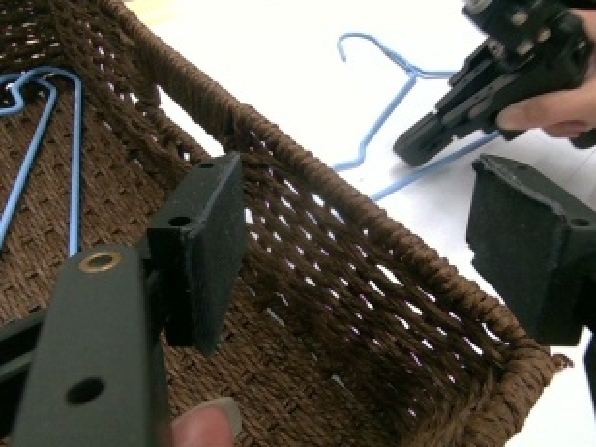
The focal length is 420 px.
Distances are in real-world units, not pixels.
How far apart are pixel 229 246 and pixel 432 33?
46.9 cm

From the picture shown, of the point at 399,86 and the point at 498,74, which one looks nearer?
the point at 498,74

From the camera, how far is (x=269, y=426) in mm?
205

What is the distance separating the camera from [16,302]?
9.30 inches

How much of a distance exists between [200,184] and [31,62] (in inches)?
12.60

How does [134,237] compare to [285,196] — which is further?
[134,237]

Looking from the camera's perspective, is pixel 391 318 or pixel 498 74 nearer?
pixel 391 318

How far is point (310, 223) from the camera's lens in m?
0.178

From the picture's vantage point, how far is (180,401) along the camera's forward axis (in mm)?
210

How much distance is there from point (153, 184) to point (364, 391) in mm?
192

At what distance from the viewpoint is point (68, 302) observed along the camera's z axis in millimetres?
69

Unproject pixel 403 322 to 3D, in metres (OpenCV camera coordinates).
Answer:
(0.040, 0.037, 0.157)

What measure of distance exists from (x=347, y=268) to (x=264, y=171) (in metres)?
0.057

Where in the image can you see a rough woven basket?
[386,252]

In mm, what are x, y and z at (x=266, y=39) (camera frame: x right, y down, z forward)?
(-32, -188, 432)

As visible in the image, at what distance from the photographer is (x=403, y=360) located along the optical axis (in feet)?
0.541

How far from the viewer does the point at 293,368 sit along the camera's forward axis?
0.224m

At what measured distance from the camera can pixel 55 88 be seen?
341 mm
